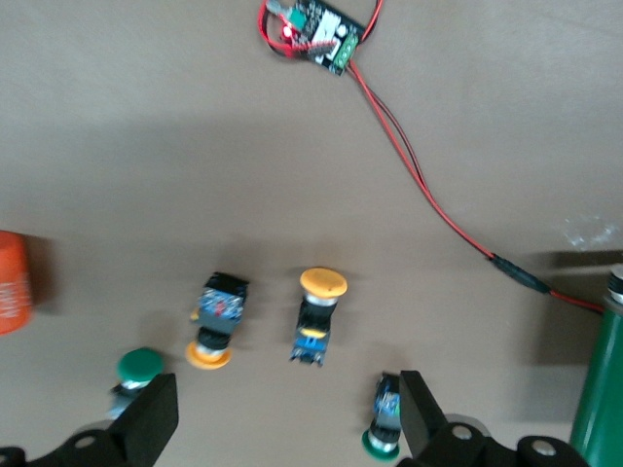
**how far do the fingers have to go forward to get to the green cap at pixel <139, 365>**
17.8 cm.

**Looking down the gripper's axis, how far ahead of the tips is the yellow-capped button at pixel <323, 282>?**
14.2 cm.

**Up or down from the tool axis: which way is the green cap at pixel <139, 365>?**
Down.

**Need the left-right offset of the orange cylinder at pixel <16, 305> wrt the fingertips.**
Left by 24.7 cm.

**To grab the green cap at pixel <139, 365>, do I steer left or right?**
Left.

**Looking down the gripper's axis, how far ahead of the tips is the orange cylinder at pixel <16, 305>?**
15.8 cm.

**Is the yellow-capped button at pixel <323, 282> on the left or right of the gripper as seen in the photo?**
Right.

